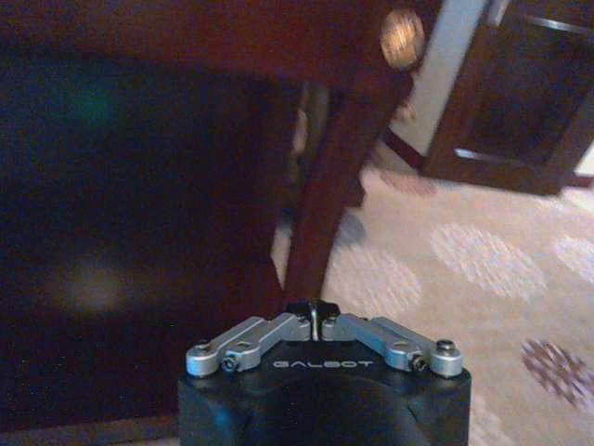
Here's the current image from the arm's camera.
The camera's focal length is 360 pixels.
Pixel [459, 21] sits 1.76 meters from the camera.
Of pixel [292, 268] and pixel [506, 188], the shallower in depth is pixel [292, 268].
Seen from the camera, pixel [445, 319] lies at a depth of 1.08 meters.
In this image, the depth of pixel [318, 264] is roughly 0.59 meters.
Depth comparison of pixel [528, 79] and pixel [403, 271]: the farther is pixel [528, 79].
